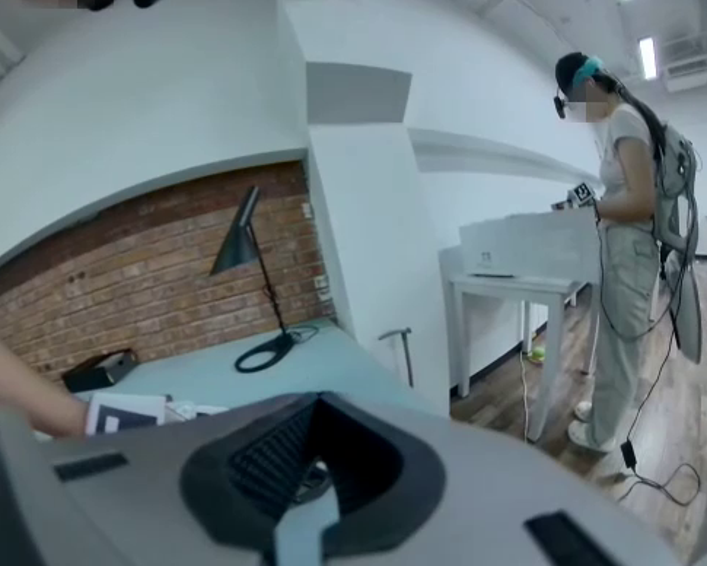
**Need to know the nearer one: the point at column 446, row 398 or the point at column 180, row 327.**
point at column 180, row 327

**Need to know the nearer one: the point at column 137, row 369 or the point at column 149, row 146.**
point at column 149, row 146

**closer to camera: the red brick wall near column 146, row 277 or the point at column 190, row 118?**
point at column 190, row 118

**Distance of the point at column 354, row 111 from the lens (cm)? Digits only.**
68.1

**What's the depth of the point at column 292, row 113 in this frame (cm)? Digits only.**
67.8

